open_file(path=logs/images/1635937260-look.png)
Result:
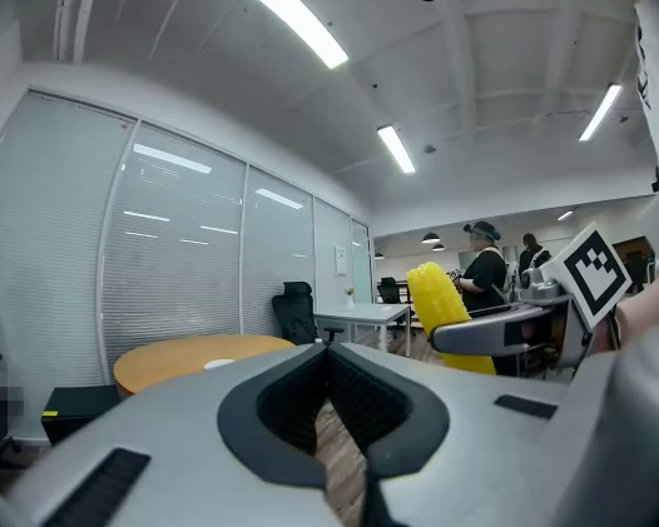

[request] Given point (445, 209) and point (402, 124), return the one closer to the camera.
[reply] point (402, 124)
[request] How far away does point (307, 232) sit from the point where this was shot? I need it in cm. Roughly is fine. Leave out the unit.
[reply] 238
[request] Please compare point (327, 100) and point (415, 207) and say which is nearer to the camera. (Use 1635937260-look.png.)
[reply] point (327, 100)
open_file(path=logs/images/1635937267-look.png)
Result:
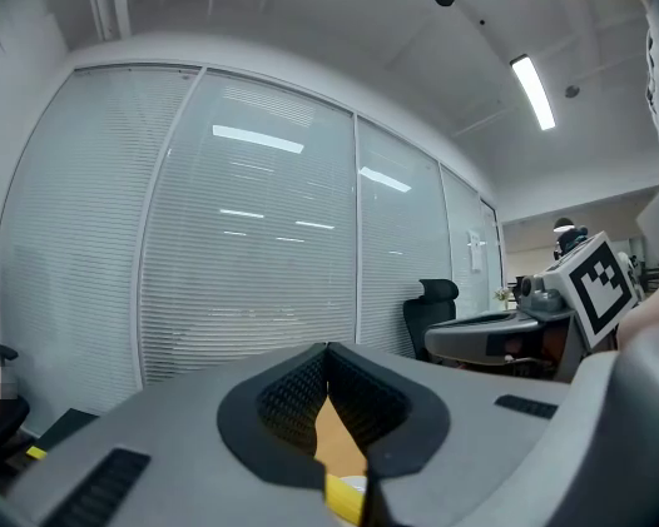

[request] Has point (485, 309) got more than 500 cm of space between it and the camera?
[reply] No.
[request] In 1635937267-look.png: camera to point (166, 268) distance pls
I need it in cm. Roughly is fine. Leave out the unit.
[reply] 64
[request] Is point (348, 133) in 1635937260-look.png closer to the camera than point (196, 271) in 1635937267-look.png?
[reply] No.
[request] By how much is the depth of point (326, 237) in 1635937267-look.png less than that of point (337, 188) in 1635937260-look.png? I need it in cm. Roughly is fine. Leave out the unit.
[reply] 213
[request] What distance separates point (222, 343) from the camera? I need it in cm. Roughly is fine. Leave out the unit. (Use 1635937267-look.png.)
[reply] 73
